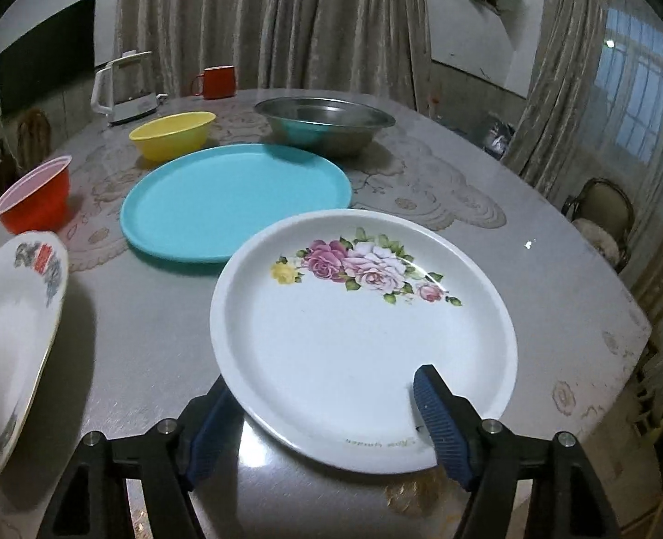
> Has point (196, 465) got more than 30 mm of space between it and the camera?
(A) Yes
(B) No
A
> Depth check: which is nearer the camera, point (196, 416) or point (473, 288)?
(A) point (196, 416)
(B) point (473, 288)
A
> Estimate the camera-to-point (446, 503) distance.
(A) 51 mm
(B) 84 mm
B
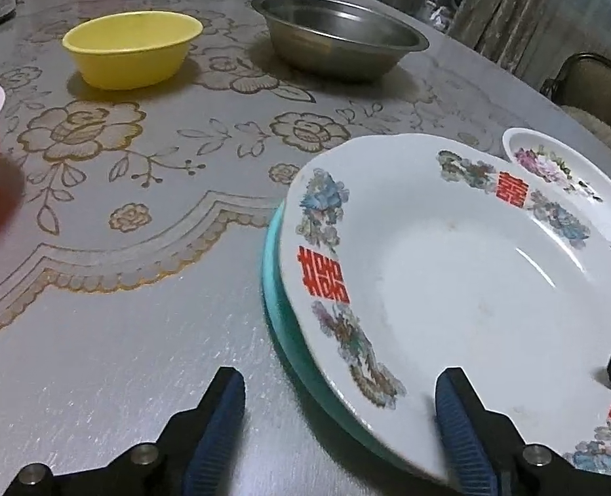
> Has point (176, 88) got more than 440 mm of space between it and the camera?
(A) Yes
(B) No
B
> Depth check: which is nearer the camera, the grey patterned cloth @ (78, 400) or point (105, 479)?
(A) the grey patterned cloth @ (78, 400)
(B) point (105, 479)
B
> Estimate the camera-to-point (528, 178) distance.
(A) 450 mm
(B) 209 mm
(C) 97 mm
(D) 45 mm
B
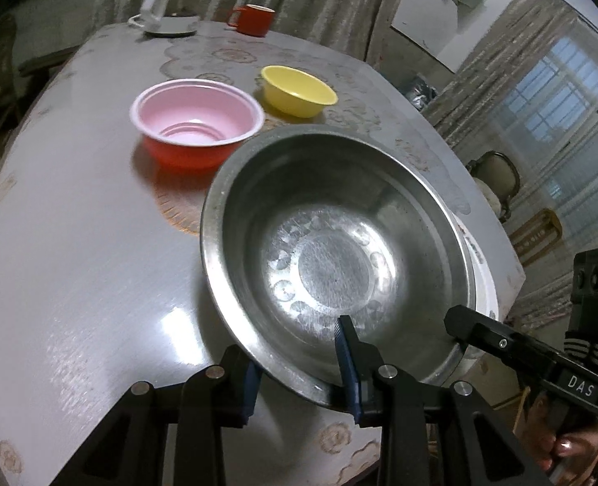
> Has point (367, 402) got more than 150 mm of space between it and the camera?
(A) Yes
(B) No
B
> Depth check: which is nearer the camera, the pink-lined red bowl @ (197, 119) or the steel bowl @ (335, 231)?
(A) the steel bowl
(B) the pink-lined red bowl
A
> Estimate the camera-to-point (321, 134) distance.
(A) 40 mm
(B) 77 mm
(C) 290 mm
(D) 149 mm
D
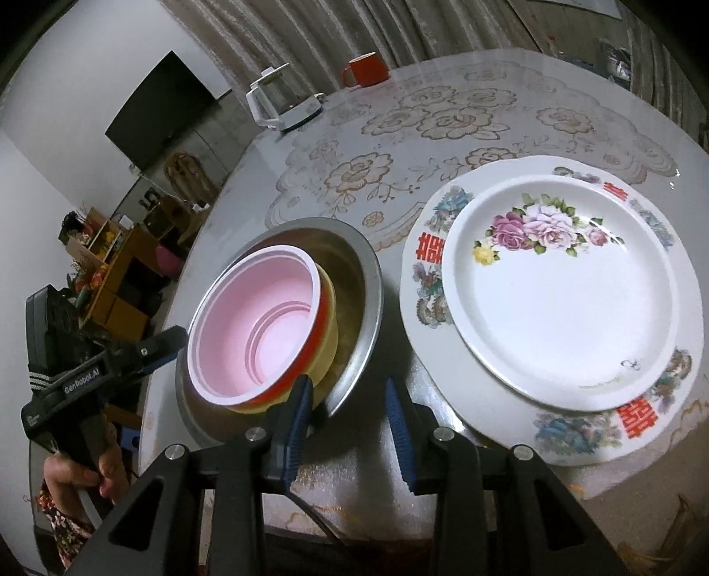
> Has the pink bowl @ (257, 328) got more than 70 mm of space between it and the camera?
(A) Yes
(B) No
A
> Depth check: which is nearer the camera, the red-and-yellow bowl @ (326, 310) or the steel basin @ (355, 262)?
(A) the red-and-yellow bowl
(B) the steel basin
A
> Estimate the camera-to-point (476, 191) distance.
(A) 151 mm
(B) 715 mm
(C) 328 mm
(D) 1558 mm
A
